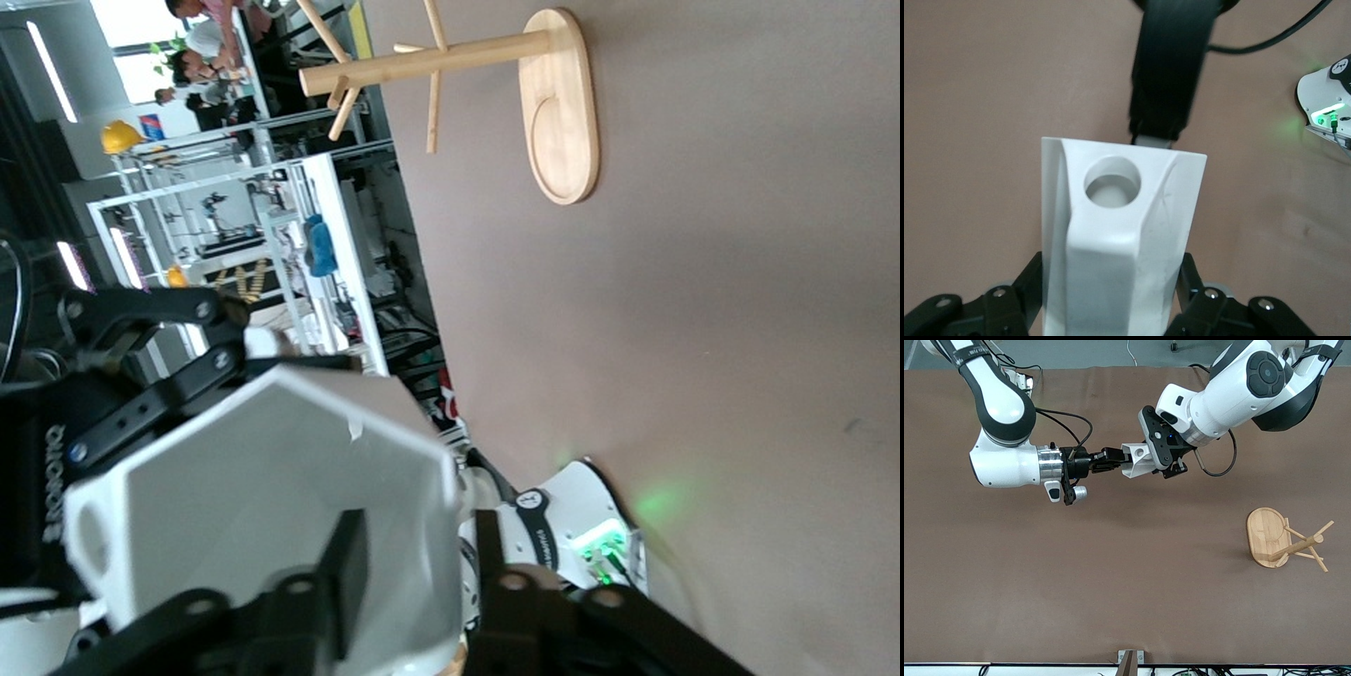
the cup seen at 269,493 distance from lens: 168 mm.
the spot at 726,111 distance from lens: 463 mm.
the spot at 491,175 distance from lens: 917 mm.
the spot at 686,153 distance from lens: 519 mm.
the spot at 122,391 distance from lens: 211 mm.
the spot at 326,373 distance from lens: 185 mm.
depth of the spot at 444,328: 1473 mm.
